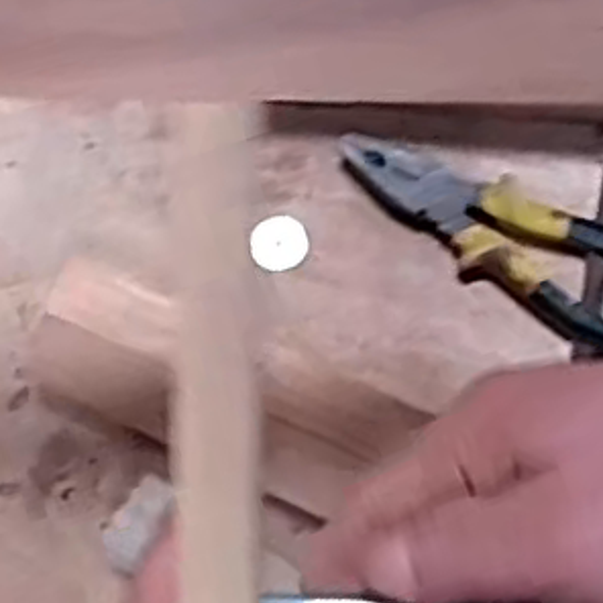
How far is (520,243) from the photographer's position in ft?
1.83

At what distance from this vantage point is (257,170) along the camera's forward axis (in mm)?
585

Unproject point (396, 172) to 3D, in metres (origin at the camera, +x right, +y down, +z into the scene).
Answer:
(0.045, -0.062, 0.559)

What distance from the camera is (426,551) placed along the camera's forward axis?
30.6cm

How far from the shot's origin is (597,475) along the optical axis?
0.921 ft

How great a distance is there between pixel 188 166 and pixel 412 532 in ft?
1.02

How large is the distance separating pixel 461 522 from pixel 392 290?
278mm

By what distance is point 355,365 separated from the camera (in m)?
0.57

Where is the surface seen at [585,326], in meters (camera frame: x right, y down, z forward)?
(0.132, 0.011, 0.559)

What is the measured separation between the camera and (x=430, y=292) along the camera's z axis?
22.58 inches

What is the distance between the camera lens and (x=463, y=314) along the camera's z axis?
0.57 m

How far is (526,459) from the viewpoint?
291 millimetres

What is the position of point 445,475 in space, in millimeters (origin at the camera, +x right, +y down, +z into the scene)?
(36, 43, 309)

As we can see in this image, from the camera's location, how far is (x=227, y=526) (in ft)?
1.04
